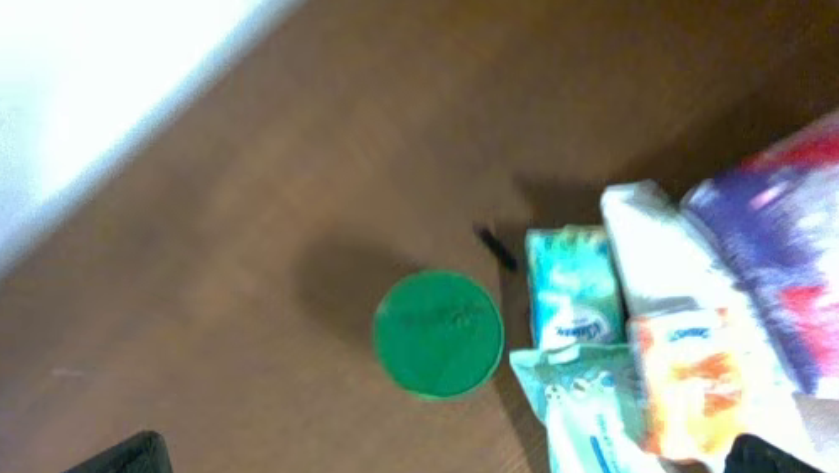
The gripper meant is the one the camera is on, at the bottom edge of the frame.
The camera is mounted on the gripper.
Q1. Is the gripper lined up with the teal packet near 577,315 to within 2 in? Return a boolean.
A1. false

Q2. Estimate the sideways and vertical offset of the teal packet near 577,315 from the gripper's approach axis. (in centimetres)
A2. 7.8 cm to the right, 8.8 cm down

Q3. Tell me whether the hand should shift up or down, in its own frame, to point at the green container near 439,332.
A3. down

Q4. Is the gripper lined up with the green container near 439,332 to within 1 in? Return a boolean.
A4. false

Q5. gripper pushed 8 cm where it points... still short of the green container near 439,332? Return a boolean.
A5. true

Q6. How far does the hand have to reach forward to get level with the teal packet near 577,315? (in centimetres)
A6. 20.5 cm

